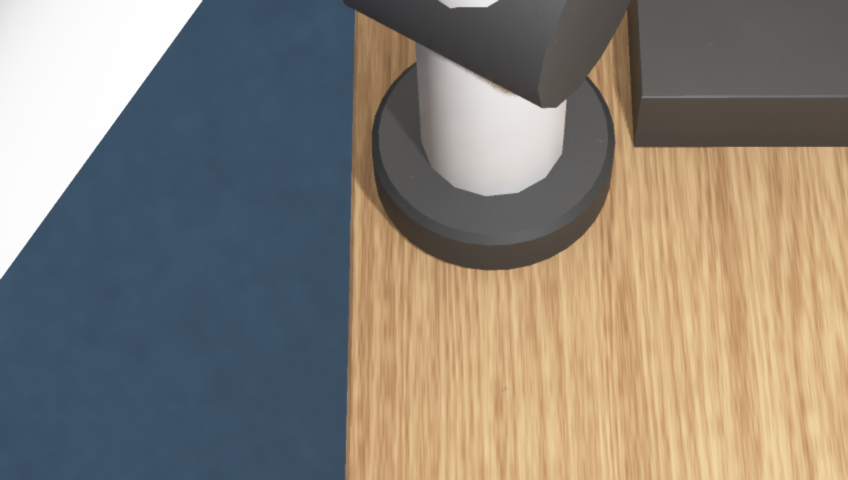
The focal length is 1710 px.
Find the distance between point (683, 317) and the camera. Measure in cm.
86.0

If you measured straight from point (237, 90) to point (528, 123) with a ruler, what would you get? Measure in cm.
124.6

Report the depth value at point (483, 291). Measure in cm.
87.1

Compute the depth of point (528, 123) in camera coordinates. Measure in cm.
80.5

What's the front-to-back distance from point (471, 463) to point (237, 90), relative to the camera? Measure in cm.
119.0

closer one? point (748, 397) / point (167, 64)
point (748, 397)

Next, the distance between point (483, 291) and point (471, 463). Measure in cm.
9.3

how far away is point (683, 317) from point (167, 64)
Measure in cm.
127.9

